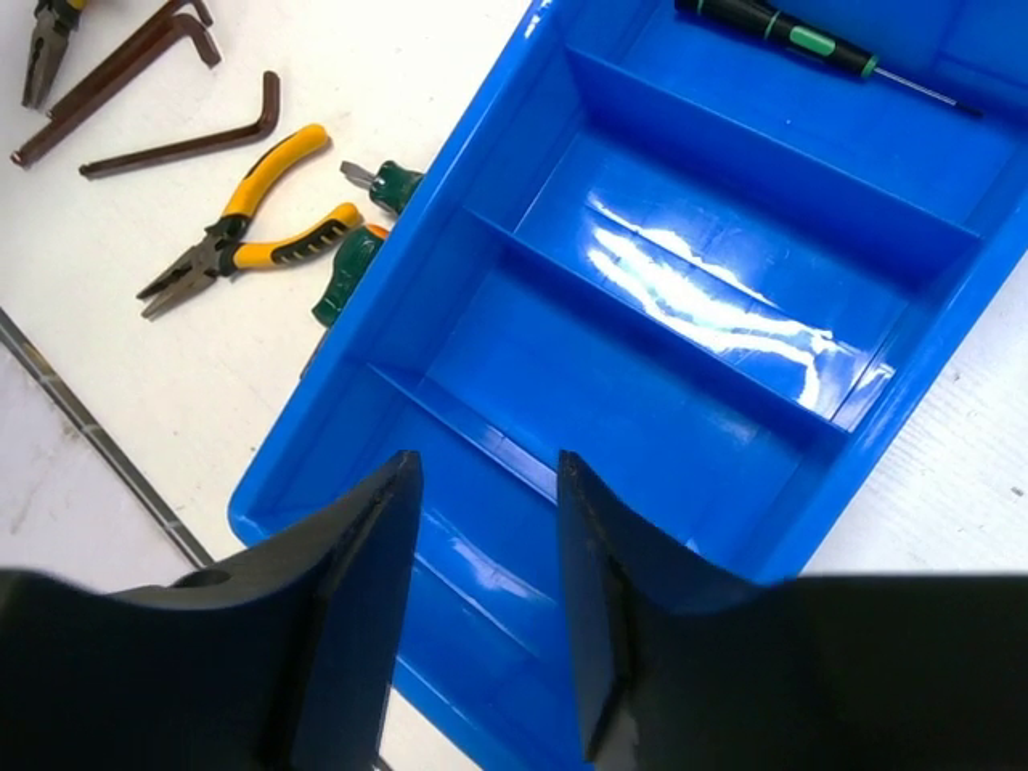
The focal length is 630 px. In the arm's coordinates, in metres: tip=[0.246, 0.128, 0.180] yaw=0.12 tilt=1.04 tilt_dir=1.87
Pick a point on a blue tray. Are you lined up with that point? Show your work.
Blue tray: at (691, 257)
Spot straight below the gripper: (604, 471)
Gap right in the image ~ 0.044 m
Gap up in the image ~ 0.103 m
Image right, in the arm's axes = (cos(yaw), sin(yaw)) = (cos(0.12), sin(0.12)) = (0.993, 0.120)
Image up, in the arm's axes = (-sin(yaw), cos(yaw)) = (-0.120, 0.993)
Move = gap right * image right + gap up * image up = 0.044 * (0.993, 0.120) + 0.103 * (-0.120, 0.993) = (0.031, 0.108) m
Goal = tip + move = (0.246, 0.128) + (0.031, 0.108) = (0.277, 0.236) m
Distance to move = sqrt(0.031**2 + 0.108**2) = 0.112 m
Lined up (within 0.02 m)? 0.112 >= 0.02, so no
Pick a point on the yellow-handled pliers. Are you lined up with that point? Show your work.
Yellow-handled pliers: at (219, 256)
Spot straight below the gripper: (604, 471)
Gap right in the image ~ -0.230 m
Gap up in the image ~ 0.128 m
Image right, in the arm's axes = (cos(yaw), sin(yaw)) = (cos(0.12), sin(0.12)) = (0.993, 0.120)
Image up, in the arm's axes = (-sin(yaw), cos(yaw)) = (-0.120, 0.993)
Move = gap right * image right + gap up * image up = -0.230 * (0.993, 0.120) + 0.128 * (-0.120, 0.993) = (-0.244, 0.100) m
Goal = tip + move = (0.246, 0.128) + (-0.244, 0.100) = (0.002, 0.228) m
Distance to move = sqrt((-0.244)**2 + 0.100**2) = 0.264 m
Lined up (within 0.02 m)? 0.264 >= 0.02, so no
